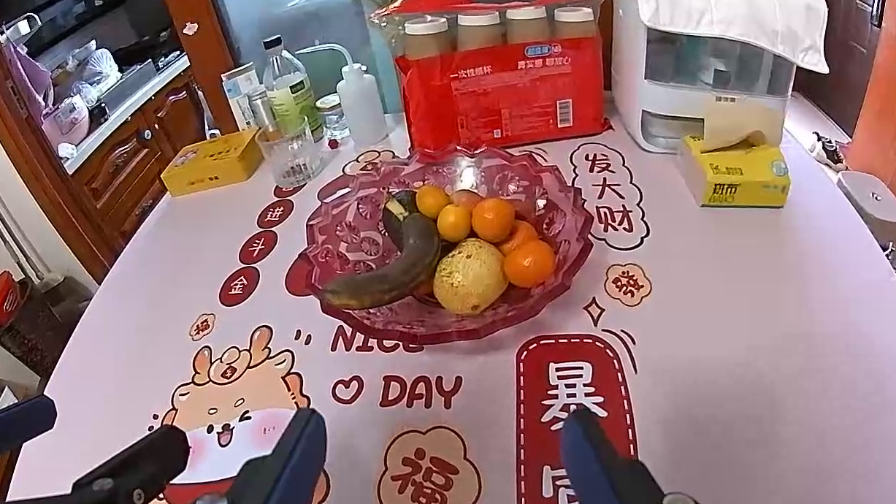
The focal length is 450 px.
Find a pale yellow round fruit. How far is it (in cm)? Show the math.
Location: (468, 278)
Opposite edges: (442, 304), (499, 252)
Apparent size = √((499 - 442)² + (304 - 252)²) = 77 px
True size ≈ 6.7 cm
Depth = focal length × true size / apparent size = 450 × 6.7 / 77 = 39.2 cm
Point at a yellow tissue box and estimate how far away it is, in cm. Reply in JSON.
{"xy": [740, 176], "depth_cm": 43.6}
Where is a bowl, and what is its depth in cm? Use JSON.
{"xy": [346, 235], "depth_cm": 46.0}
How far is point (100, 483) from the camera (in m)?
0.09
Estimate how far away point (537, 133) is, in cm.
58.8
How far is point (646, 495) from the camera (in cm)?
8.2
